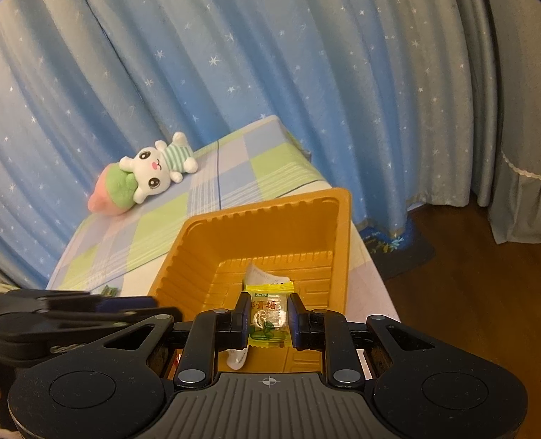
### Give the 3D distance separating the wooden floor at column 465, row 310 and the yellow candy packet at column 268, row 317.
~1.009 m

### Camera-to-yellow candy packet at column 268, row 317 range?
It's roughly 0.134 m from the lens.

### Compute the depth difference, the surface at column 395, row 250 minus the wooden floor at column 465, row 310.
Estimated 0.332 m.

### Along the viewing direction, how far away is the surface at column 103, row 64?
0.548 m.

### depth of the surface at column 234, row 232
Roughly 0.323 m from the viewpoint.

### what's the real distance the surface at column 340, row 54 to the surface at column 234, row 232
I'd say 0.671 m.

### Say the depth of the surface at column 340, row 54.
That's 0.671 m.

